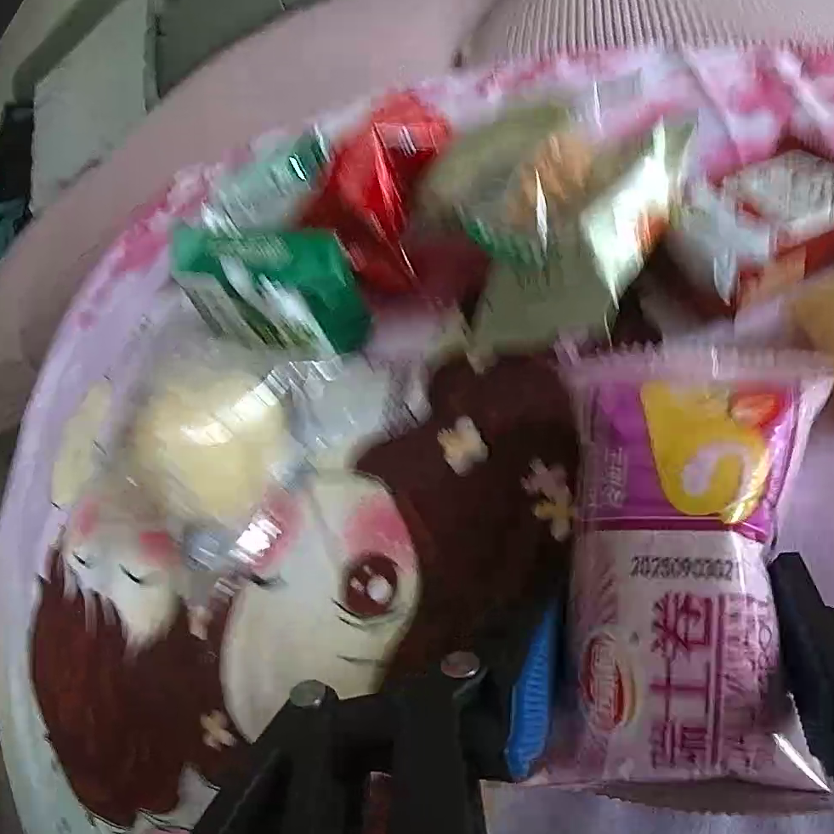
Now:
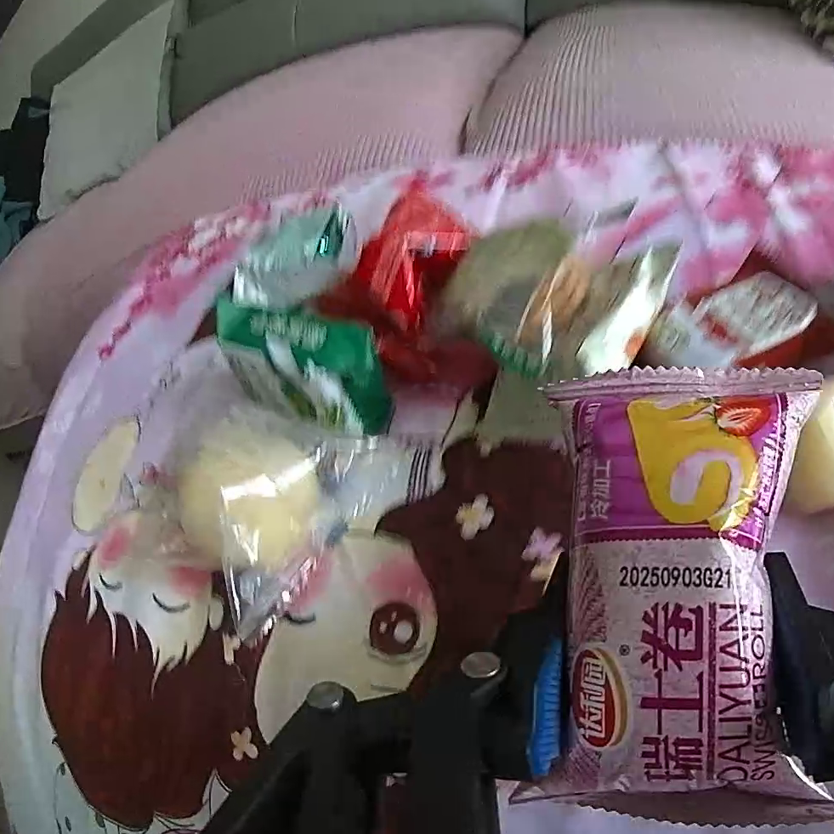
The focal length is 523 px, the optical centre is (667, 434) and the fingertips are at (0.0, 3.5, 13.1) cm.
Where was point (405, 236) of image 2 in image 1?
[376, 131]
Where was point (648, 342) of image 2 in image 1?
[669, 225]
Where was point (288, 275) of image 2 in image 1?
[257, 201]
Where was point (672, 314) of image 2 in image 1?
[692, 193]
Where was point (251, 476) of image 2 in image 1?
[199, 415]
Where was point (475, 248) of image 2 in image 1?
[460, 138]
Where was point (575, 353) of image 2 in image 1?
[579, 240]
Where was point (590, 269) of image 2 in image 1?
[593, 147]
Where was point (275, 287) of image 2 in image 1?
[244, 216]
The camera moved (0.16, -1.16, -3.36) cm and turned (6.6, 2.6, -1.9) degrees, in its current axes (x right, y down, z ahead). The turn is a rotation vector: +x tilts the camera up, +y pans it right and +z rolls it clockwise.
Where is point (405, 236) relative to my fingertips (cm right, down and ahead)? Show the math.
In image 1: (376, 131)
Lens distortion: too large to triangulate
Estimated depth ≈ 17.0 cm
Right of the camera ≈ -9.9 cm
Down from the camera ≈ -7.5 cm
From the fingertips = (right, down, depth) − fingertips = (-9.9, -7.5, 17.0) − (0.0, 3.5, 13.1) = (-9.9, -11.0, 3.9) cm
Would the fingertips close on that exact spot? no
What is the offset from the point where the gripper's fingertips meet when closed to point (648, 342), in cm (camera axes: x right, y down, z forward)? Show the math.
In image 1: (669, 225)
Lens distortion: too large to triangulate
Estimated depth ≈ 18.5 cm
Right of the camera = (x − centre x) × depth ÷ focal length = (648 − 667) × 18.5 ÷ 523 = -0.7 cm
Down from the camera = (y − centre y) × depth ÷ focal length = (342 − 434) × 18.5 ÷ 523 = -3.3 cm
From the fingertips = (right, down, depth) − fingertips = (-0.7, -3.3, 18.5) − (0.0, 3.5, 13.1) = (-0.7, -6.8, 5.4) cm
Would the fingertips close on that exact spot? no
